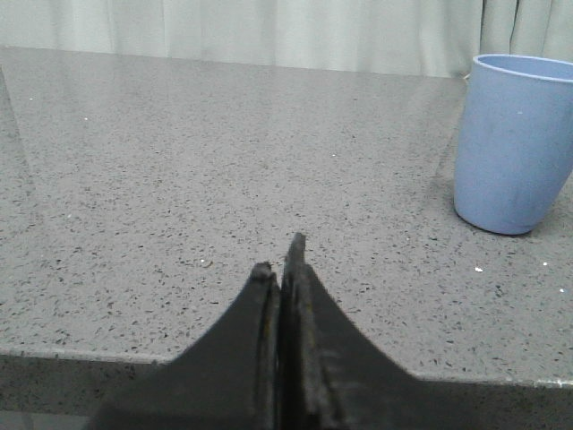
Q: How far away does the point at <217, 276> sit from the point where this was shot?
A: ~0.238 metres
Q: From this vantage point, how far off is the point at <146, 203>?
A: ~0.304 metres
Q: Which has the larger depth value, the point at <40, 147> or the point at <148, 116>?
A: the point at <148, 116>
Q: Depth of the point at <169, 372> from the viewer?
A: ~0.066 metres
Q: How far back from the lens is the point at <490, 369>?
A: ~0.192 metres
Q: Between the point at <40, 147> and the point at <146, 203>, what's the distance?
A: ~0.145 metres
Q: Distance of the point at <529, 210> from the lens?
A: ~0.284 metres
Q: If I drew a straight line from the point at <169, 372> to the point at <148, 116>, how long would it be?
A: ~0.443 metres
